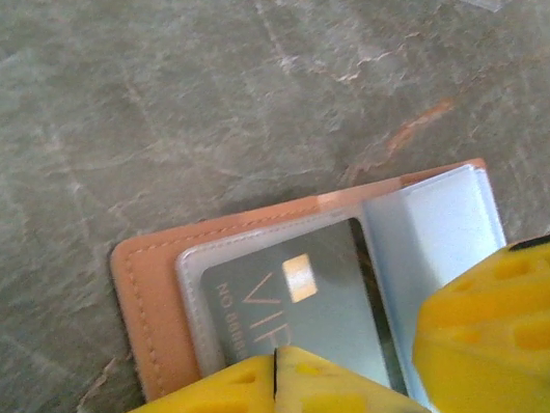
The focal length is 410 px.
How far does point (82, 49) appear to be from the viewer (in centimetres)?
9.5

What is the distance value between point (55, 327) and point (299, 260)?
61 millimetres

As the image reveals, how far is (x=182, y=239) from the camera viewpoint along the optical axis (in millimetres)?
99

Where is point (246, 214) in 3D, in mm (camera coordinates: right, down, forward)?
(-8, 2, 110)

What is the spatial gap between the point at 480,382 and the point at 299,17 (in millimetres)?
117

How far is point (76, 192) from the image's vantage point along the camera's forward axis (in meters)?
0.088

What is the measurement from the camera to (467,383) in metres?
0.086

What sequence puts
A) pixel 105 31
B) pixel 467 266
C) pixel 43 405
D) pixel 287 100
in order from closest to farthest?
pixel 43 405 < pixel 105 31 < pixel 287 100 < pixel 467 266

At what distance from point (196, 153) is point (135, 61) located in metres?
0.026

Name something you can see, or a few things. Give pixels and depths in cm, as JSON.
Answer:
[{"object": "grey VIP credit card", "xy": [302, 308], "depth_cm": 11.0}, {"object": "pinkish-tan leather booklet", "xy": [147, 303], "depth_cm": 9.2}]

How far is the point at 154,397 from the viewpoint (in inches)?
3.49

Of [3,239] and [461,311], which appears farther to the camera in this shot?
[461,311]

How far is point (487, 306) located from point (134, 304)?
0.289 ft

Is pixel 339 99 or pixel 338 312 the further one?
pixel 339 99

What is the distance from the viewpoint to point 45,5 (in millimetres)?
92

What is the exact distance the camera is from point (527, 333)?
0.282 ft

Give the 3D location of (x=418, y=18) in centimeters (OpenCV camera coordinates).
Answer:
(6.2, -8.1, 17.6)

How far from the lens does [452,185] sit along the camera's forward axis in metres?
0.156
